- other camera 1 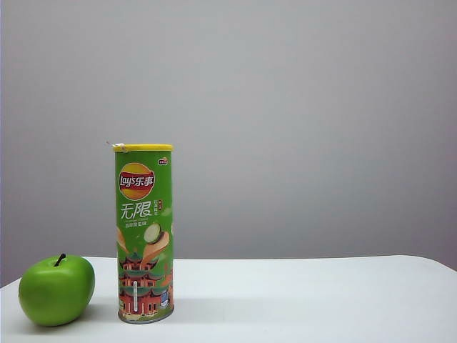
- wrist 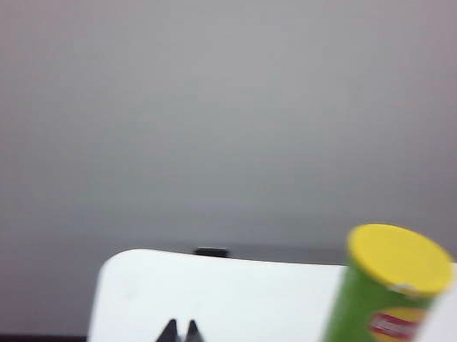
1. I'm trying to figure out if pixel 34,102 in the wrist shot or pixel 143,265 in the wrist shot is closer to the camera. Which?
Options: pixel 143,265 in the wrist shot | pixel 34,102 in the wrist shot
pixel 143,265 in the wrist shot
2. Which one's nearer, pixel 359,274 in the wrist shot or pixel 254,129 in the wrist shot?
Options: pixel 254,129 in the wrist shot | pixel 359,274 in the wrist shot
pixel 359,274 in the wrist shot
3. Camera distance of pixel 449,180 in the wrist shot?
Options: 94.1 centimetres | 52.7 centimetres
94.1 centimetres
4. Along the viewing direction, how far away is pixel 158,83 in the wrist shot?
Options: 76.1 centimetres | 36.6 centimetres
76.1 centimetres
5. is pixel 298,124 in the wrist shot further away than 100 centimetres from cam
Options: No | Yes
No
